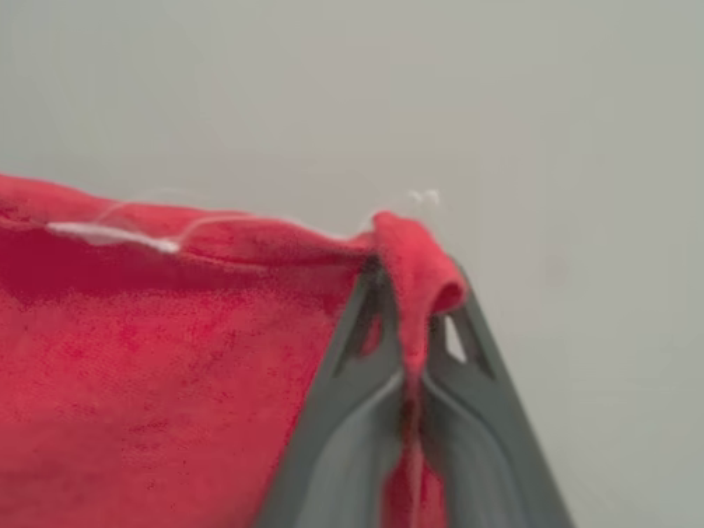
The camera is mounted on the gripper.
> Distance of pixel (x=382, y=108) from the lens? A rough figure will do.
That's 37 centimeters.
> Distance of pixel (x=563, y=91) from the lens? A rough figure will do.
That's 36 centimeters.
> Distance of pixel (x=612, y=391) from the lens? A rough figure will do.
That's 38 centimeters.
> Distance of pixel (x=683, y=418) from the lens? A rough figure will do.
That's 38 centimeters.
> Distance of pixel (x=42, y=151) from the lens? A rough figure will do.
That's 45 centimeters.
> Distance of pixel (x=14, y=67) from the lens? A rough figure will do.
That's 44 centimeters.
